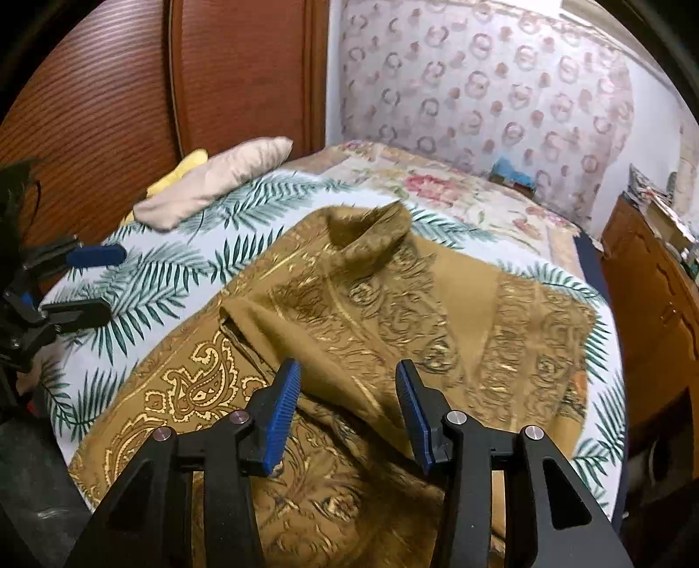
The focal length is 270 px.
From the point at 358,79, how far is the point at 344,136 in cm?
55.7

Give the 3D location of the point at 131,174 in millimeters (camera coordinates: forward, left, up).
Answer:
(555, 629, 361)

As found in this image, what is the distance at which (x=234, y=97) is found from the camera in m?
0.73

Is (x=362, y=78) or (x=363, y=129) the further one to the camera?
(x=363, y=129)

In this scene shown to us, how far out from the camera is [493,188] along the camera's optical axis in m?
1.23

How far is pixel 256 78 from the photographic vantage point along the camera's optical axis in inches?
29.77

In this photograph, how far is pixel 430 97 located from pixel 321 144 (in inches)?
39.65

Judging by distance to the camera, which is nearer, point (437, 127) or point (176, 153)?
point (176, 153)

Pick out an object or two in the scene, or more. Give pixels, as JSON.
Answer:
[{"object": "cloth", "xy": [376, 306]}]

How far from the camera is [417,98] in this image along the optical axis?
1608mm

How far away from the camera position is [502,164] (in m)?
1.61

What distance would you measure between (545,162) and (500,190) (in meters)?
0.77

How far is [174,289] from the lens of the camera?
9.04 inches

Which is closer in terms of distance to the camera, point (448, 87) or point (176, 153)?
point (176, 153)

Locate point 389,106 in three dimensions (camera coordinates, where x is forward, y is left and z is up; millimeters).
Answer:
(1749, -329, 1492)

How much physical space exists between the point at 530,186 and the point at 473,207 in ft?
2.96

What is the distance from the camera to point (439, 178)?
123.1 centimetres

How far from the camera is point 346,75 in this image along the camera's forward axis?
1.69m
